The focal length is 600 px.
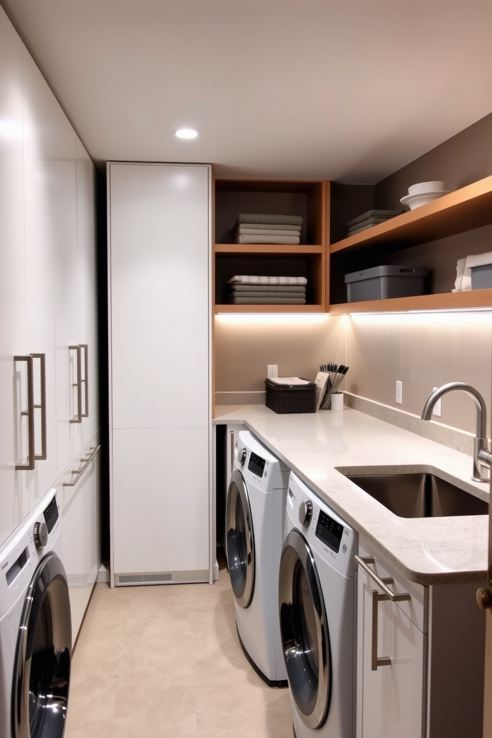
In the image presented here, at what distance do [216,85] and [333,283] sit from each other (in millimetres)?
1784

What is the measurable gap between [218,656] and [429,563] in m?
1.66

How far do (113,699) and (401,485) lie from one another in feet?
4.56

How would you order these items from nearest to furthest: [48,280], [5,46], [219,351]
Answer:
[5,46] < [48,280] < [219,351]

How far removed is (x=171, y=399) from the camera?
128 inches

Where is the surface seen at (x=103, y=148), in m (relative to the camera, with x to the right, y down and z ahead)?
(-0.69, -1.06, 2.88)

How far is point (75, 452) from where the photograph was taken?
2555 millimetres

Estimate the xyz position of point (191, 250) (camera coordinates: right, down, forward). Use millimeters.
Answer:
(-293, -633, 3203)

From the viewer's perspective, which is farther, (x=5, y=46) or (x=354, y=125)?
(x=354, y=125)

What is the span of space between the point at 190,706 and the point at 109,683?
1.22 ft

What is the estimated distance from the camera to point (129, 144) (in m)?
2.82

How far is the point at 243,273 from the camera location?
12.0ft

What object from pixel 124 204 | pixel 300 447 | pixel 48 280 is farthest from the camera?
pixel 124 204

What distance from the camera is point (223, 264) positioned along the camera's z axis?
12.0 ft

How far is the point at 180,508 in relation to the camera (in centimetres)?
330

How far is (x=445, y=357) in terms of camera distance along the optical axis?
262 centimetres

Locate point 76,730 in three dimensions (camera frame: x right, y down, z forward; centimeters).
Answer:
(-61, 130, 215)

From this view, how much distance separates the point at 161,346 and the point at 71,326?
0.78 m

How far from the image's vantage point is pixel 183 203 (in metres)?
3.18

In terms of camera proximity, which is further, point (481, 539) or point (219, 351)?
point (219, 351)

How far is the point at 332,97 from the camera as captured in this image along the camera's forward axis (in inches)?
87.0

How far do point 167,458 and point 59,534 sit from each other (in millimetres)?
1264

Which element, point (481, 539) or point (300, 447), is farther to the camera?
point (300, 447)
